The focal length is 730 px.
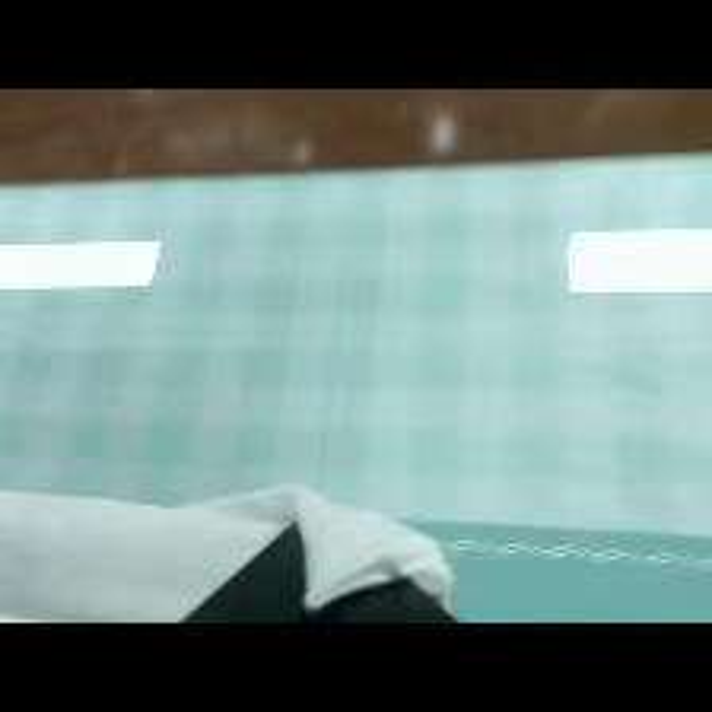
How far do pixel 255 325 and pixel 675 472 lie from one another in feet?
1.208

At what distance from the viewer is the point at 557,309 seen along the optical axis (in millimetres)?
621

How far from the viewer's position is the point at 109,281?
28.71 inches

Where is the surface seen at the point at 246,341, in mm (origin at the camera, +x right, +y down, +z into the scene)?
(-58, -50, 669)

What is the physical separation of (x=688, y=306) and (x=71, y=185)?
620 millimetres

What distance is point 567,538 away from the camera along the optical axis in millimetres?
538

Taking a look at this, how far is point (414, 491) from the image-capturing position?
1.901ft

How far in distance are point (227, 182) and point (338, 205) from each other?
0.124 metres

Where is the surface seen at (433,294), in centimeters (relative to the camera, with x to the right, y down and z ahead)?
(11.2, -9.1, 65.2)

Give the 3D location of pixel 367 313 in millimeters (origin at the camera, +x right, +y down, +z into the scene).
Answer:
(52, -74, 657)

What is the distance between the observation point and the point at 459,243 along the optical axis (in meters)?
0.669

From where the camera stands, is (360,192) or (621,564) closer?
(621,564)

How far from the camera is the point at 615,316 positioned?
608 mm

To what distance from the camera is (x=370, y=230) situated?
2.276 ft

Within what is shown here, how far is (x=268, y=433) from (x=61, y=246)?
321mm

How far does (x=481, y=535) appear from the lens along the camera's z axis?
0.551m

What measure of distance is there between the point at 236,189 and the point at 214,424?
10.19 inches

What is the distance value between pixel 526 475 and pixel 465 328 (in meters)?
0.140

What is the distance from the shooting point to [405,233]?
2.245 feet
